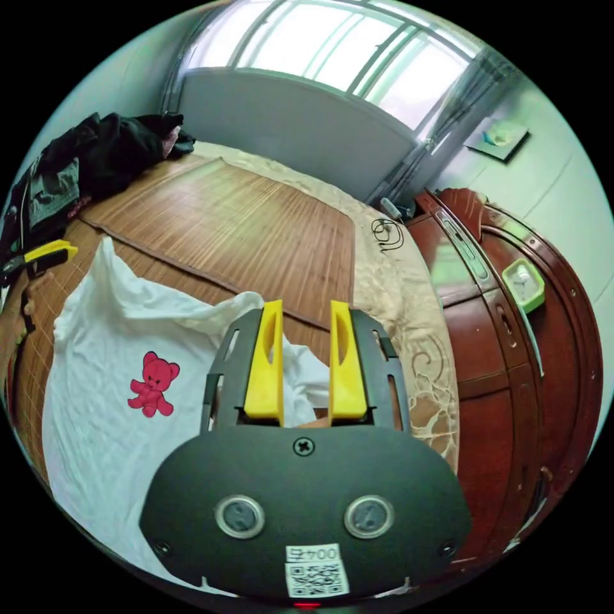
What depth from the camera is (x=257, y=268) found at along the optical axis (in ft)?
1.296

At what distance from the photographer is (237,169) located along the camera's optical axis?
0.684 m

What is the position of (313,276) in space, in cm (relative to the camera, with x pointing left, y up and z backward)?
(-1.2, 9.2, -45.3)

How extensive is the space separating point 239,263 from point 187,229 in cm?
19.0

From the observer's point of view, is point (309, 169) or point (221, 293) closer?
point (221, 293)

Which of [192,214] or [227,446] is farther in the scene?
[192,214]

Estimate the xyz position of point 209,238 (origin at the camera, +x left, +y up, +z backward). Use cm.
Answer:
(24.7, 18.4, -38.8)

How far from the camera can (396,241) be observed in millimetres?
830

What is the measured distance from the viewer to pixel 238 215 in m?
0.477

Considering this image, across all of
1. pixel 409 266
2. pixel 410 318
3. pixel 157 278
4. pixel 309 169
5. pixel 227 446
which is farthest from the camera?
pixel 309 169

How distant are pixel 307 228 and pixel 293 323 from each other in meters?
0.380

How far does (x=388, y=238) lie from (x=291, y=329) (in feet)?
2.514

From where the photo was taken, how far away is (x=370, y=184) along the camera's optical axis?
1.458 meters

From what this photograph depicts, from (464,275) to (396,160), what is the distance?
4.462 feet

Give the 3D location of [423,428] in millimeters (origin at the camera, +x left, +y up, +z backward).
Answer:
(-281, -284, -330)

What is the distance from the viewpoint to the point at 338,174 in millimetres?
1428

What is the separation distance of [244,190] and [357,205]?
2.112ft

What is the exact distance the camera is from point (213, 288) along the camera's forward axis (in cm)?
32.4

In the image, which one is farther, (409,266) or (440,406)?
(409,266)

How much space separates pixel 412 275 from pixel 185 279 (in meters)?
0.801

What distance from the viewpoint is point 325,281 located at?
46.0 cm

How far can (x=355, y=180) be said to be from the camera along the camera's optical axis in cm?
144.5

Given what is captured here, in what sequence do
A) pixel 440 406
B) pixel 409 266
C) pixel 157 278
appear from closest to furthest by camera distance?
pixel 157 278, pixel 440 406, pixel 409 266
